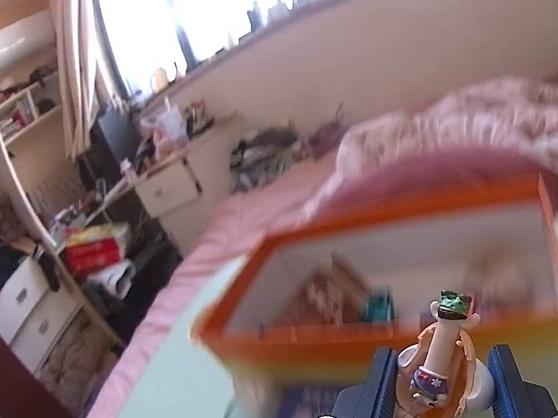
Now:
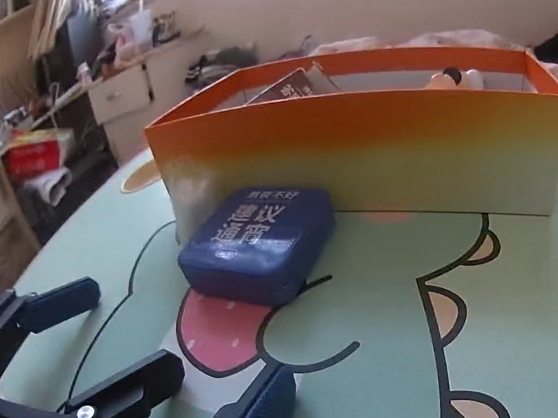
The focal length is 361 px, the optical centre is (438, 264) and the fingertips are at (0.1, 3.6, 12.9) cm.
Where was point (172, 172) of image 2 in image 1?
[234, 374]
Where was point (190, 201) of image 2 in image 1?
[255, 406]
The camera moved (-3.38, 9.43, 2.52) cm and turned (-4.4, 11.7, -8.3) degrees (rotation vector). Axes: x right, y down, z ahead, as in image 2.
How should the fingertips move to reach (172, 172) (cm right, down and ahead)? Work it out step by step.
In image 1: (234, 374)
Lens distortion: too large to triangulate
Depth ≈ 18.2 cm
Right of the camera ≈ -17.3 cm
Down from the camera ≈ -6.0 cm
Offset = (right, down, depth) - fingertips = (-17.3, -6.0, 18.2) - (0.1, 3.6, 12.9) = (-17.4, -9.6, 5.3) cm
Between the fingers? no
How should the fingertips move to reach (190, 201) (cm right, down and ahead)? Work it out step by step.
In image 1: (255, 406)
Lens distortion: too large to triangulate
Depth ≈ 18.5 cm
Right of the camera ≈ -15.5 cm
Down from the camera ≈ -4.0 cm
Offset = (right, down, depth) - fingertips = (-15.5, -4.0, 18.5) - (0.1, 3.6, 12.9) = (-15.6, -7.6, 5.6) cm
Between the fingers? no
